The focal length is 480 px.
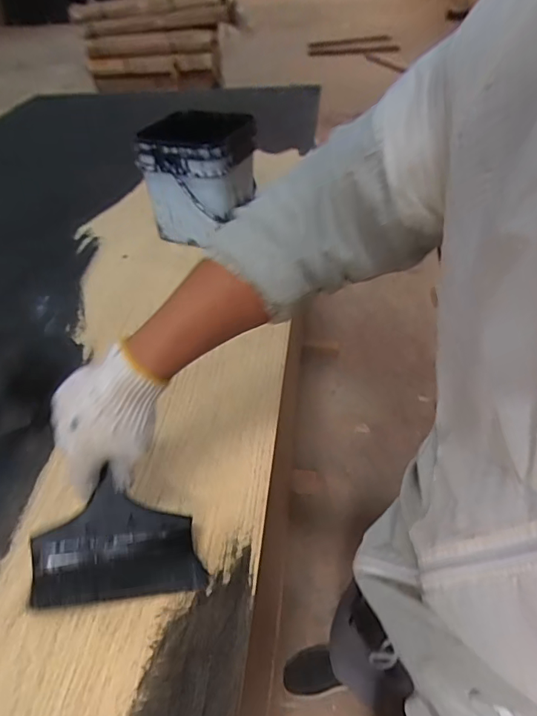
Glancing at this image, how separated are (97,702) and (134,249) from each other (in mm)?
813

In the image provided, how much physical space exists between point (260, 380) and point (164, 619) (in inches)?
14.20

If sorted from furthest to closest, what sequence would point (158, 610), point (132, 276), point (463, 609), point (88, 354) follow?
point (132, 276) > point (88, 354) > point (158, 610) > point (463, 609)

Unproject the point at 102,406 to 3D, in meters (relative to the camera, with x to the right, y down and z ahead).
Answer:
(-0.144, 0.042, 0.403)

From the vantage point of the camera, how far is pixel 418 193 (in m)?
0.35

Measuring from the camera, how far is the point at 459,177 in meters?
0.31

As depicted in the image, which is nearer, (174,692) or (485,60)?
(485,60)

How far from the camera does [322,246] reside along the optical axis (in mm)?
412

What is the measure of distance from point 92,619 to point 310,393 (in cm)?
139.5

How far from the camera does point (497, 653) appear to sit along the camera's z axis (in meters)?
0.29

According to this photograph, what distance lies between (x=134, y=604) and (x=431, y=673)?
0.28 m

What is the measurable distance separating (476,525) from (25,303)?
0.95m

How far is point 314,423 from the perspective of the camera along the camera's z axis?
5.555ft

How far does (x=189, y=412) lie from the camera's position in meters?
0.65

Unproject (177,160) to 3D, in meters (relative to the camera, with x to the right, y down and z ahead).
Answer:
(-0.167, -0.349, 0.897)

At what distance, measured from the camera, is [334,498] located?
1.49 meters

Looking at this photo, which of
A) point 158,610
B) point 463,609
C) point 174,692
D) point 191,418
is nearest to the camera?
point 463,609

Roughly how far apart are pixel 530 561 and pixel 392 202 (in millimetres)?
250

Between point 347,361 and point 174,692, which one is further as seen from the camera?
point 347,361

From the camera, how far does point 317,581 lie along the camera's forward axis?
128.2 centimetres

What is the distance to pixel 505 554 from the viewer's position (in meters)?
0.30

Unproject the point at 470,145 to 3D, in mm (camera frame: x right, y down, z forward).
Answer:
(109, -114, 288)

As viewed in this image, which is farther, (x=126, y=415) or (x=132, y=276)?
(x=132, y=276)
